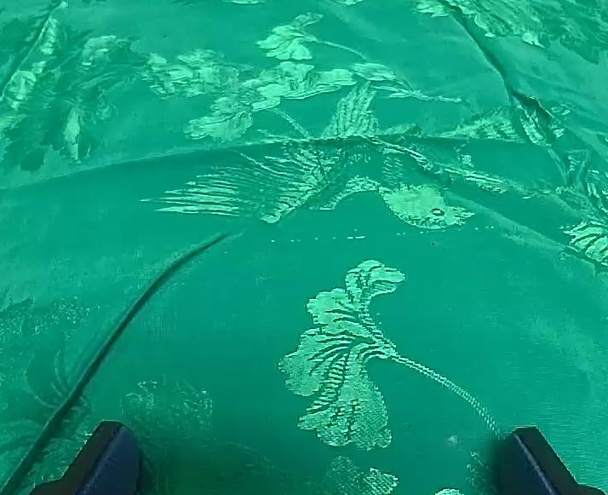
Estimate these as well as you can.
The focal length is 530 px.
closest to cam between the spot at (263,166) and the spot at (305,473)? the spot at (305,473)
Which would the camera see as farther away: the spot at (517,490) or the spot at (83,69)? the spot at (83,69)
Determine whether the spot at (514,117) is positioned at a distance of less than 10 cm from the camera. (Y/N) N
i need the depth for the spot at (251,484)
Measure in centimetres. approximately 10.9 cm
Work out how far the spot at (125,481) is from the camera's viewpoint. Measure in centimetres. approximately 9.9 cm
